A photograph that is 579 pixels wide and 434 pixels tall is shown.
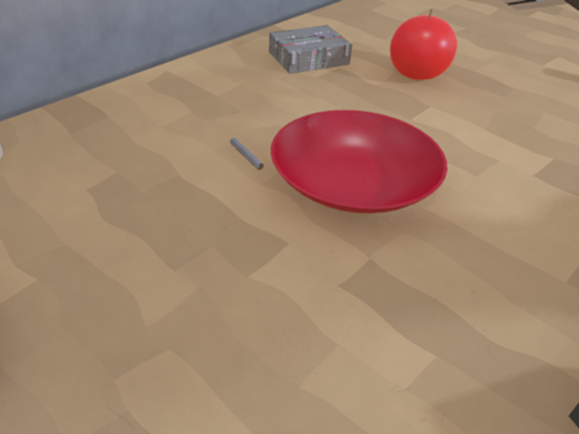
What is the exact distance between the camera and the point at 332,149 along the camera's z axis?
1.727 feet

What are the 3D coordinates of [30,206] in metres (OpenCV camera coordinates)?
(-0.224, -0.009, 0.446)

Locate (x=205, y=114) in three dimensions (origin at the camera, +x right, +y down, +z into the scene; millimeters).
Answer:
(-92, -113, 579)

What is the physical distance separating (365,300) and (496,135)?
28.9cm

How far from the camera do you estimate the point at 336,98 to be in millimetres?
621

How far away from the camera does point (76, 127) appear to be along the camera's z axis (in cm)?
54.7

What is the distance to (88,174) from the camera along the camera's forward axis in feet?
1.593

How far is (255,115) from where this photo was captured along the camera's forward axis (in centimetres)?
58.2

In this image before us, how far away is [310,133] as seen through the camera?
0.524m

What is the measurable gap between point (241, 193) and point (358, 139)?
138mm

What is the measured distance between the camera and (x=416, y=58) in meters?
0.622

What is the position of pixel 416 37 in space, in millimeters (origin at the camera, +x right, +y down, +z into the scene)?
(146, -207, 616)

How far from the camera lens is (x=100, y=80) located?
757 mm

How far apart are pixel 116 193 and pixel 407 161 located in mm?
272

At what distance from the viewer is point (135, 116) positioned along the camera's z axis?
0.569 m

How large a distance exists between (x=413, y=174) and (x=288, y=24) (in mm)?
404
